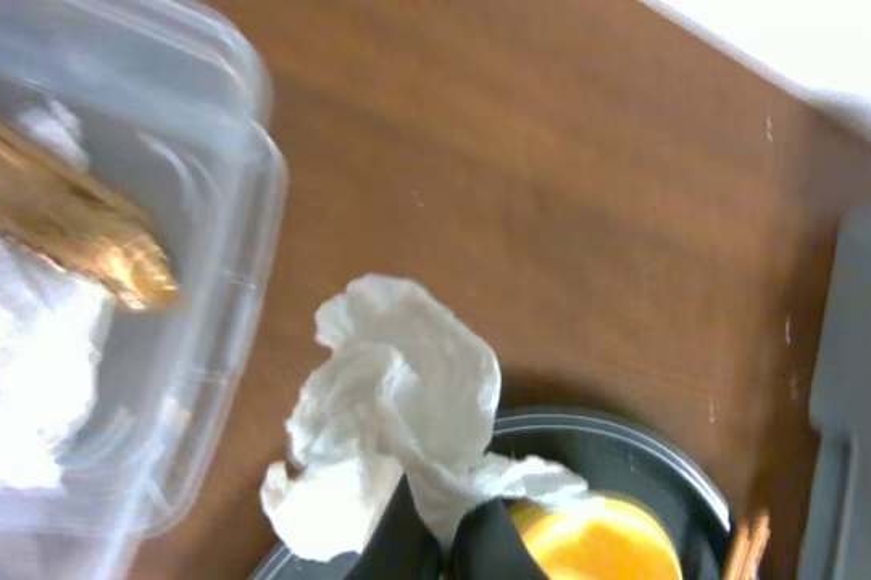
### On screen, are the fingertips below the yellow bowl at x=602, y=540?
No

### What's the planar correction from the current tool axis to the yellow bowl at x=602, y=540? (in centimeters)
Right 7.9 centimeters / down 16.3 centimeters

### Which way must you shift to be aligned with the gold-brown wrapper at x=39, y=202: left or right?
Left

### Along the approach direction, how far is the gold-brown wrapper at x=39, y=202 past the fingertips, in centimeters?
Around 12.2 centimeters

